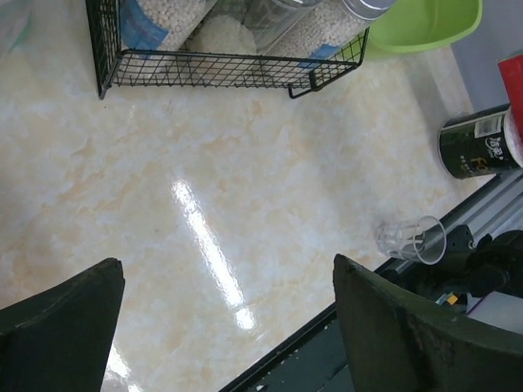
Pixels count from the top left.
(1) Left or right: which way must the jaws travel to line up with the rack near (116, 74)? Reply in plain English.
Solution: To reach the rack near (116, 74), the hand has to go left.
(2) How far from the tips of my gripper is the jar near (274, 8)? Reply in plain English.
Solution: The straight-line distance between the gripper tips and the jar near (274, 8) is 22.2 cm.
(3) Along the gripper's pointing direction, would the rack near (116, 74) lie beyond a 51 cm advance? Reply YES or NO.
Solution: NO
